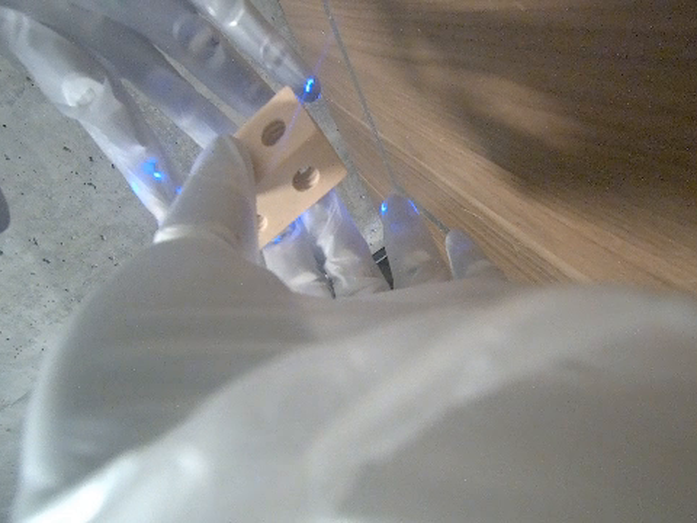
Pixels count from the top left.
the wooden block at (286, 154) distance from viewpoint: 12 cm
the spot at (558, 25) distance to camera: 13 cm
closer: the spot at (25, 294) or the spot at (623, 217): the spot at (623, 217)
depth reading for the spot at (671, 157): 12 cm
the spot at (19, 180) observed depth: 51 cm
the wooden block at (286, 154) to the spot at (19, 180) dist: 61 cm
